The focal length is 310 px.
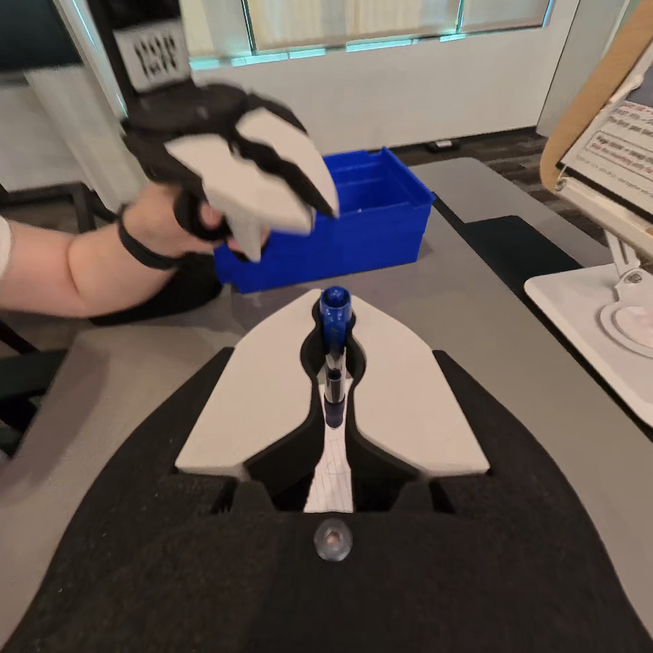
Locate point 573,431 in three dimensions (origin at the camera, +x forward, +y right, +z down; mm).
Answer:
(277, 222, 94)

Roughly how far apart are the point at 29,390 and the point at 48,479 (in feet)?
0.945

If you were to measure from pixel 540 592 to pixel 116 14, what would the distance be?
0.865ft

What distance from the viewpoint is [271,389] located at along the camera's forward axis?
81 mm

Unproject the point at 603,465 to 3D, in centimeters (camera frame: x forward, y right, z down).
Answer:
(25.7, 23.2, 11.5)

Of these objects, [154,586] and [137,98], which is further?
[137,98]

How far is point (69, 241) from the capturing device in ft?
1.189

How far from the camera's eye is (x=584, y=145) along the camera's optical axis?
0.974 ft

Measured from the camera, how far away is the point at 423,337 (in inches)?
14.44

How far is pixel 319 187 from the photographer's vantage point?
0.501 ft

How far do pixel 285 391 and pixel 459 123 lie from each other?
343.7 centimetres

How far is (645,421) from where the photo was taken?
0.273 m

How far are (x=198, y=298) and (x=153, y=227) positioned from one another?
0.200m

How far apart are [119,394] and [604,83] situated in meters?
0.584

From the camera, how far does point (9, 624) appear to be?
8.97 inches

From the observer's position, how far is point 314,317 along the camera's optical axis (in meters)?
0.109

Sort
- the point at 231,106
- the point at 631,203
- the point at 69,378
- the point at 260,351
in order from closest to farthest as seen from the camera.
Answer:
the point at 260,351 → the point at 231,106 → the point at 631,203 → the point at 69,378

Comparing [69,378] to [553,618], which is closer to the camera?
[553,618]

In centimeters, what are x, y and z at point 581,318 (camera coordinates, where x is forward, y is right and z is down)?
(35.8, 30.0, -1.0)

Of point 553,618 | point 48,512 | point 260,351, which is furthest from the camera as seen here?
point 48,512

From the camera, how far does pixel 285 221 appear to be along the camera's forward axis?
0.492 feet

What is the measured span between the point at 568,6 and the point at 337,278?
351.3 centimetres
